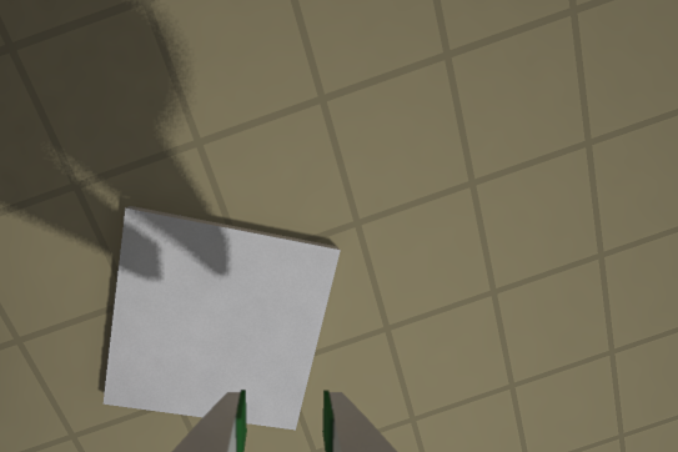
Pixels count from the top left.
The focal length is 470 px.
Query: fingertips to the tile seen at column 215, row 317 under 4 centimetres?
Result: No.
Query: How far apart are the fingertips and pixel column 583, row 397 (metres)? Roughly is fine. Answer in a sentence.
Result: Right now, pixel column 583, row 397 is 0.17 metres from the gripper tips.
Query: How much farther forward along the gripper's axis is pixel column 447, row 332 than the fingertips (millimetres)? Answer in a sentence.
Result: Looking down the gripper's axis, the fingertips are behind pixel column 447, row 332 by 76 millimetres.
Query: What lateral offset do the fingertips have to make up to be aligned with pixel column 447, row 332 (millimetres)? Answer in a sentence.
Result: Relative to the jaws, the side-to-side position of pixel column 447, row 332 is 72 millimetres right.
